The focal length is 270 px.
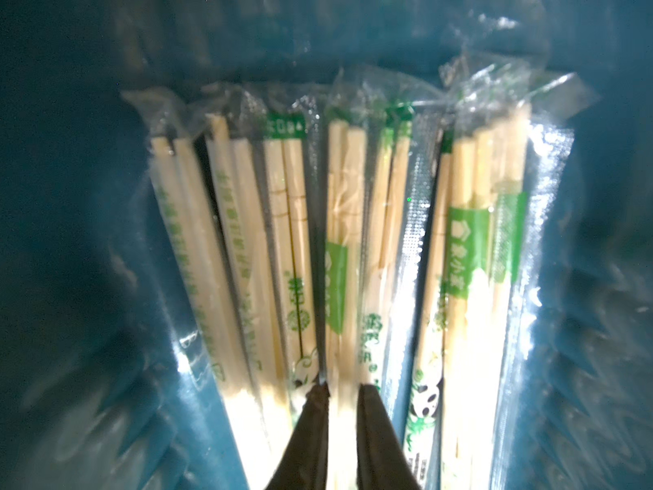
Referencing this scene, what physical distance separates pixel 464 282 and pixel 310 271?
1.80 inches

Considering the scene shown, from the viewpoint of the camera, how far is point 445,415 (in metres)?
0.10

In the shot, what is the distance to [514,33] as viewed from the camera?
61 mm

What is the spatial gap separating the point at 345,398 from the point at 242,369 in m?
0.03

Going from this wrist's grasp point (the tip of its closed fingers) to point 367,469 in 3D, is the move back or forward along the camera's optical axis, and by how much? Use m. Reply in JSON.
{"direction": "back", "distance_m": 0.030}

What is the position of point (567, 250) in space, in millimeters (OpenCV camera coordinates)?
(76, 2, 81)

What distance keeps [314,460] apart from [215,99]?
0.08 m

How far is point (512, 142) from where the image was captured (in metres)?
0.07

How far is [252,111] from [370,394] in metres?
0.08

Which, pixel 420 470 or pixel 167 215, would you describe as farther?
pixel 420 470

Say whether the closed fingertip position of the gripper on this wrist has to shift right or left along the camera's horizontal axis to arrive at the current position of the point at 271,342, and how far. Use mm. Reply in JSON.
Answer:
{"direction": "left", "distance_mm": 23}

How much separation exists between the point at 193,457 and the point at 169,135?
0.11 meters

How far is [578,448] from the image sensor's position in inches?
3.66

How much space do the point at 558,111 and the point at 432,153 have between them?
0.108ft

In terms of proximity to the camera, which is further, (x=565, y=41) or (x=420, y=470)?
(x=420, y=470)

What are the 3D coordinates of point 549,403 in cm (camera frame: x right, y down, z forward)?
(8.7, 5.8, 10.1)

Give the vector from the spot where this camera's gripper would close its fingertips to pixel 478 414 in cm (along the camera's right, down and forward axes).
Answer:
(5.0, 0.9, 0.4)

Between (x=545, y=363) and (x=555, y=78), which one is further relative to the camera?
(x=545, y=363)

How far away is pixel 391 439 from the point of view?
0.07 m

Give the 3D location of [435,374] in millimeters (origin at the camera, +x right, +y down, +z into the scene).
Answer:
(39, 43, 95)

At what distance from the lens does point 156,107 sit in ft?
0.22

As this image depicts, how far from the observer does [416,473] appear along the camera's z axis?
0.11 m

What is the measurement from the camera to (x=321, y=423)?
0.07m

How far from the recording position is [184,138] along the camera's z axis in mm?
69

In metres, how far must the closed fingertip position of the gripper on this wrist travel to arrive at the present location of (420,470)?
0.05
